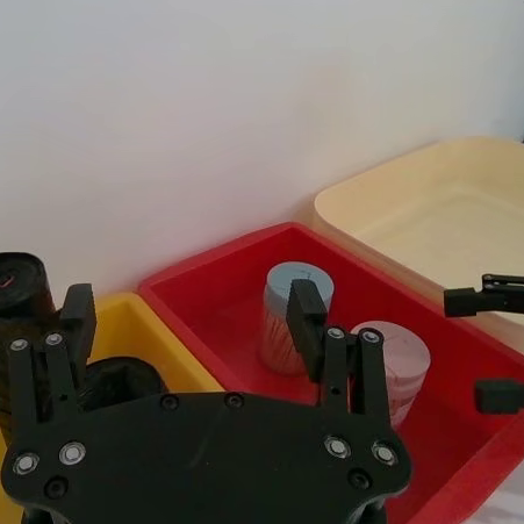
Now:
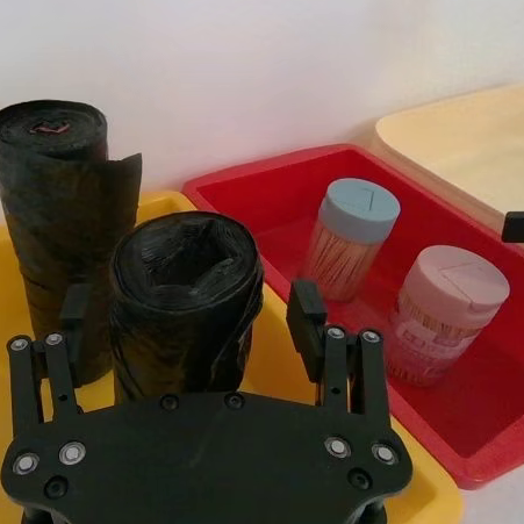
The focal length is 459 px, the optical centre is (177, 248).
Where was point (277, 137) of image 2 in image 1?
[222, 227]
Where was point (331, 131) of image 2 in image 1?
[274, 212]
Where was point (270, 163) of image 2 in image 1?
[218, 251]
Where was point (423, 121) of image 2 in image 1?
[360, 189]
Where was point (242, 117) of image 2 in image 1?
[186, 217]
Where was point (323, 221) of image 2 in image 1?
[268, 306]
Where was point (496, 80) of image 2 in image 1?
[423, 142]
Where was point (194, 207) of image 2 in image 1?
[149, 308]
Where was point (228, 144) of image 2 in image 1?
[177, 241]
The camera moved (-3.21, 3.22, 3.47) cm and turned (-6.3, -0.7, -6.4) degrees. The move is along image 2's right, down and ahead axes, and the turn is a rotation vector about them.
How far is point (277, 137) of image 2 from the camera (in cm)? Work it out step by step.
Same point in image 1: (222, 227)
Lens distortion: small
Without the rotation = (222, 227) rotated by (6.3, 0.7, 6.4) degrees = (233, 182)
Parallax in y = 182 - 137 = 45 px
Pixels from centre = 182 - 248 = -66 px
Depth = (focal length · move down - pixels from centre · move ahead) / parallax = (459 · 3.22 - (-66) · 3.47) / 45 = (1477.98 - (-229.02)) / 45 = 1707 / 45 = 37.9 cm
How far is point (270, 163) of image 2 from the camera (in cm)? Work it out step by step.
Same point in image 1: (218, 251)
Lens distortion: small
Without the rotation = (218, 251) rotated by (6.3, 0.7, 6.4) degrees = (226, 205)
Parallax in x = 226 - 270 = -44 px
Pixels from centre = 226 - 177 = 49 px
Depth = (focal length · move right - pixels from centre · move ahead) / parallax = (459 · (-3.21) - 49 · 3.47) / (-44) = (-1473.39 - 170.03) / (-44) = -1643.42 / (-44) = 37.4 cm
